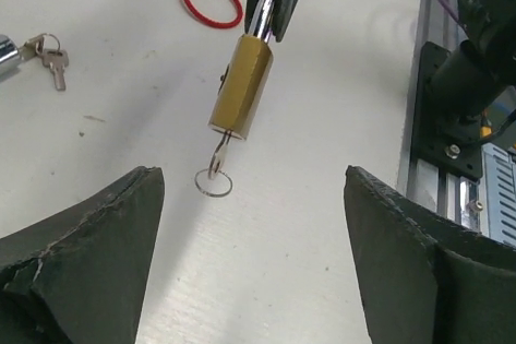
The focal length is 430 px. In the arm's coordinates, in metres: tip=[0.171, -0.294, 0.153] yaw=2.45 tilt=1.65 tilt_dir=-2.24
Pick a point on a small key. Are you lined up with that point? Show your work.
Small key: pixel (56, 59)
Going straight down, the gripper lands at: (182, 312)
Error right in the image ≈ -0.122 m
Error up in the image ≈ 0.168 m
Image right, in the arm's axes = (cos(yaw), sin(yaw)) = (cos(2.45), sin(2.45)) = (-0.770, 0.638)
Image up, in the arm's axes = (-sin(yaw), cos(yaw)) = (-0.638, -0.770)
Move = error right × image right + error up × image up = -0.122 × (-0.770, 0.638) + 0.168 × (-0.638, -0.770) = (-0.013, -0.207) m
Goal = tip + move = (0.171, -0.294) + (-0.013, -0.207) = (0.158, -0.501) m
Length of the move = √((-0.013)² + (-0.207)²) = 0.207 m
Lined up (within 0.02 m)? 0.207 ≥ 0.02, so no
